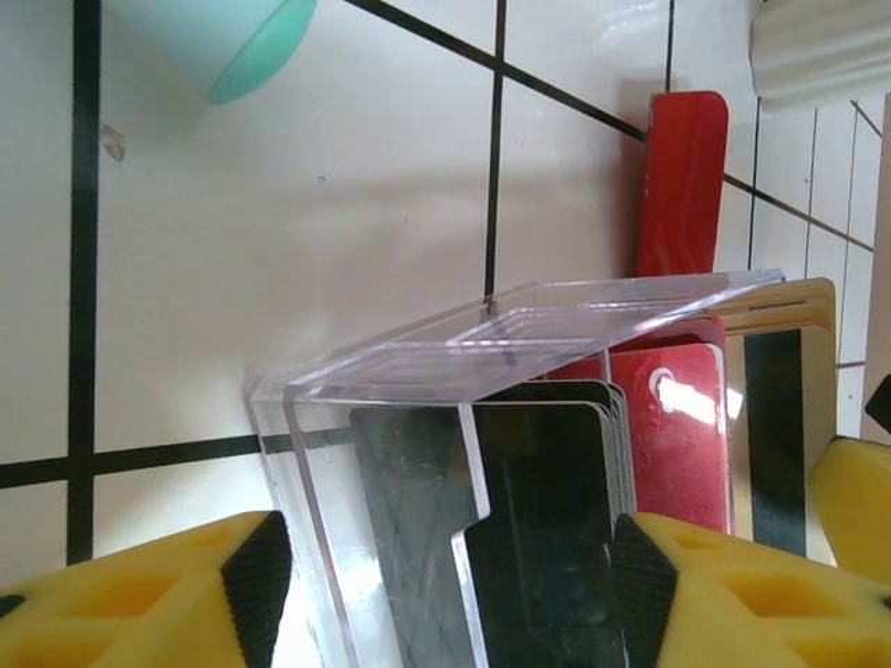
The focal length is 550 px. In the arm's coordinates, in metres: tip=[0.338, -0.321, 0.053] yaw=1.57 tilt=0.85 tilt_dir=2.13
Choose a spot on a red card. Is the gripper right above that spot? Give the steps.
Red card: at (673, 383)
Going straight down, the gripper lands at: (326, 484)
Offset right in the picture ≈ 0.054 m
Offset up in the picture ≈ 0.023 m
Picture right, in the arm's axes = (cos(yaw), sin(yaw)) = (cos(1.57), sin(1.57)) = (0.001, 1.000)
Picture up, in the arm's axes = (-sin(yaw), cos(yaw)) = (-1.000, 0.001)
Move = offset right · picture right + offset up · picture up = 0.054 · (0.001, 1.000) + 0.023 · (-1.000, 0.001) = (-0.023, 0.054) m
Goal = tip + move = (0.338, -0.321) + (-0.023, 0.054) = (0.315, -0.267) m
Length of the move = √((-0.023)² + 0.054²) = 0.059 m
Lined up (within 0.02 m)? 0.059 ≥ 0.02, so no
